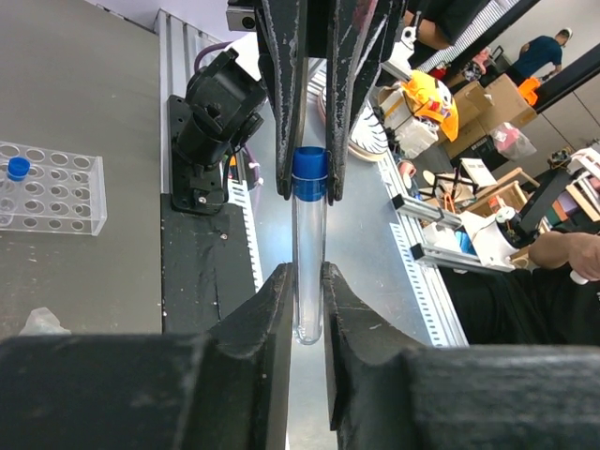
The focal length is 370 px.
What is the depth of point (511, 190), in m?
3.01
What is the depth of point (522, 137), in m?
3.74
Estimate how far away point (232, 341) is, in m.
0.07
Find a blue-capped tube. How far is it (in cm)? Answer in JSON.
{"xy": [309, 169], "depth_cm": 11.9}
